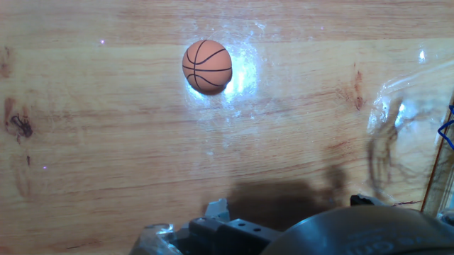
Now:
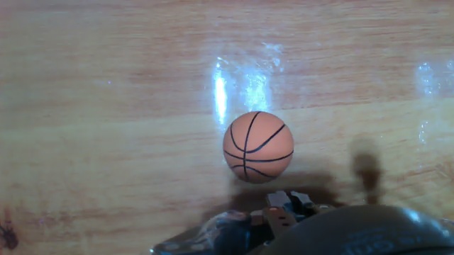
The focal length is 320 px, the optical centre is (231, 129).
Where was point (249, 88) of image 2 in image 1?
[205, 27]
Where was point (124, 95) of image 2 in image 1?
[112, 28]
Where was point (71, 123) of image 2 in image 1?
[73, 47]
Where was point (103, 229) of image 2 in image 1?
[95, 125]
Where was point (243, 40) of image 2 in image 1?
out of view
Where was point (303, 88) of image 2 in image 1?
[244, 28]
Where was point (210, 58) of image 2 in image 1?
[177, 3]
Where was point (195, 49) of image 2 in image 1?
out of view
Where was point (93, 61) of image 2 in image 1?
[90, 1]
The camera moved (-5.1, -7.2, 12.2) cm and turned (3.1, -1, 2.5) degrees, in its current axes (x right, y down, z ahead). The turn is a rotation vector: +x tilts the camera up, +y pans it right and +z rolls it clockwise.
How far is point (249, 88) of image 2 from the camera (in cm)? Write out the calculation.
Match in image 1: (205, 27)
Lens distortion: small
Corrected for the turn = (205, 27) rotated by (-3.1, 1, -2.5) degrees = (207, 47)
Disparity in x = 207 - 249 = -42 px
Pixels from centre = 207 - 231 = -24 px
Depth = (focal length * move right - pixels from centre * move ahead) / disparity = (320 * (-5.1) - (-24) * 12.2) / (-42) = (-1632 - (-292.8)) / (-42) = -1339.2 / (-42) = 31.9 cm
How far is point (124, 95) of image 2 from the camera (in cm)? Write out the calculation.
Match in image 1: (112, 28)
Lens distortion: small
Corrected for the turn = (112, 28) rotated by (-3.1, 1, -2.5) degrees = (116, 52)
Disparity in y = 52 - 95 = -43 px
Pixels from centre = 52 - 129 = -77 px
Depth = (focal length * move down - pixels from centre * move ahead) / disparity = (320 * (-7.2) - (-77) * 12.2) / (-43) = (-2304 - (-939.4)) / (-43) = -1364.6 / (-43) = 31.7 cm
